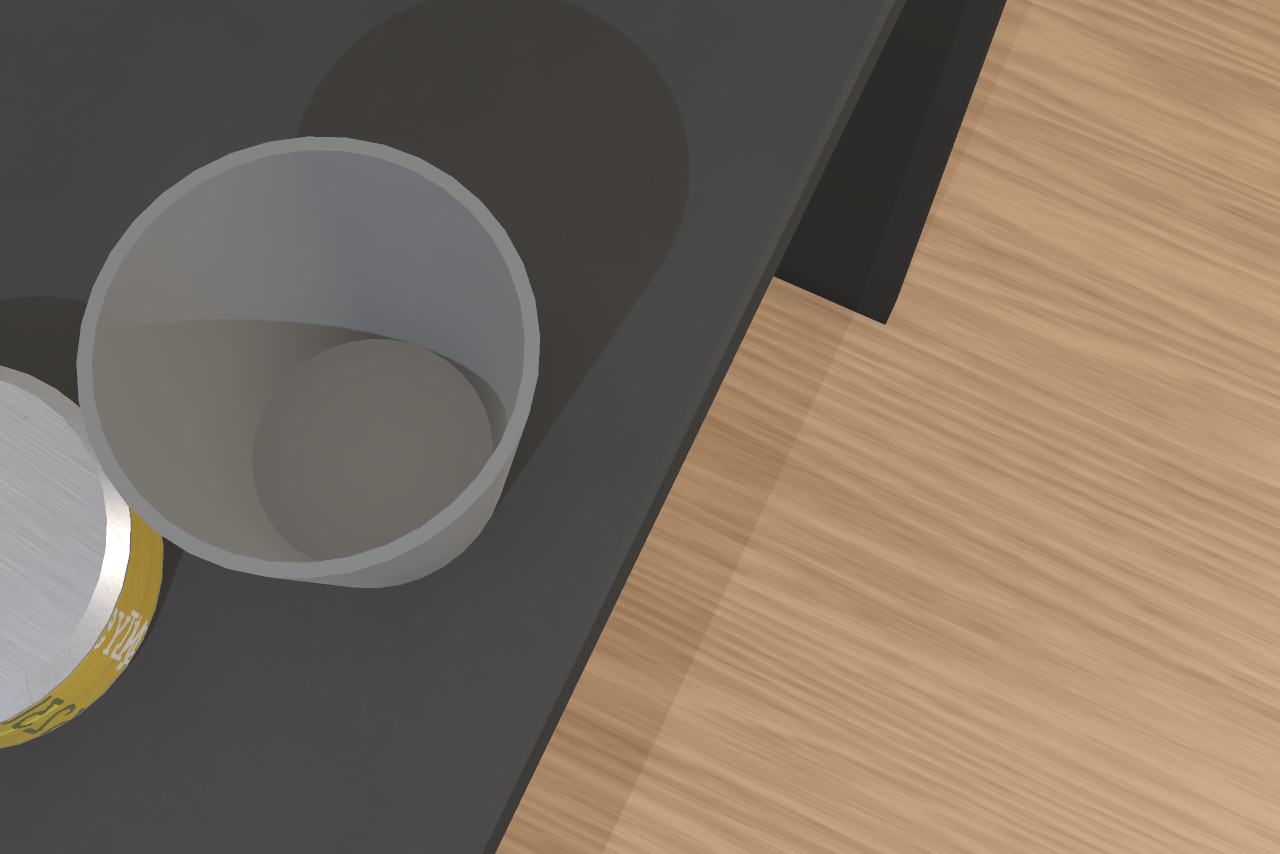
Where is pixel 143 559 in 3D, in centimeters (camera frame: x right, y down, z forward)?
(-11.1, 3.0, 40.4)

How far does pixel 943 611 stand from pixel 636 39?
2.660ft

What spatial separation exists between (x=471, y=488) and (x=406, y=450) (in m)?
0.088

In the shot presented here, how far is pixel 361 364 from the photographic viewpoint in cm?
43.3

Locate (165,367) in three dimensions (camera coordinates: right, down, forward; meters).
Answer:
(-0.101, -0.013, 0.382)

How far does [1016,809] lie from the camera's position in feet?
3.858

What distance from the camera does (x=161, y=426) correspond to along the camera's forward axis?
37.8 cm

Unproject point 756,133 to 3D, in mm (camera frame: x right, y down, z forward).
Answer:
(29, -74, 452)

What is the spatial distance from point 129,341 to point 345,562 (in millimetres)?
70

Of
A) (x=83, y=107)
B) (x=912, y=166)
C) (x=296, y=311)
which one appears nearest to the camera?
(x=296, y=311)

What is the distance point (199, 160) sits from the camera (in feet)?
1.484

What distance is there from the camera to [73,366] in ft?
1.438

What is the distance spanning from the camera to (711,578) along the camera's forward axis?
4.002 feet

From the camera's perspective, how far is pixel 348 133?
17.87 inches

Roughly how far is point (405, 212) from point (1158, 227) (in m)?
1.003

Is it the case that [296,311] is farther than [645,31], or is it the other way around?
[645,31]

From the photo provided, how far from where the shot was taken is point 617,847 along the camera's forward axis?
46.18 inches

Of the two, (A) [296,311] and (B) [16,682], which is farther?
(A) [296,311]

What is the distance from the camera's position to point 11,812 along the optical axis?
16.13 inches

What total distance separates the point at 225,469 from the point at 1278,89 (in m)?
1.091

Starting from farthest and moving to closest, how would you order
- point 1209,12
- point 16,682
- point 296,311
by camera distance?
point 1209,12
point 296,311
point 16,682

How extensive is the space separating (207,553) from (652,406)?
0.424ft
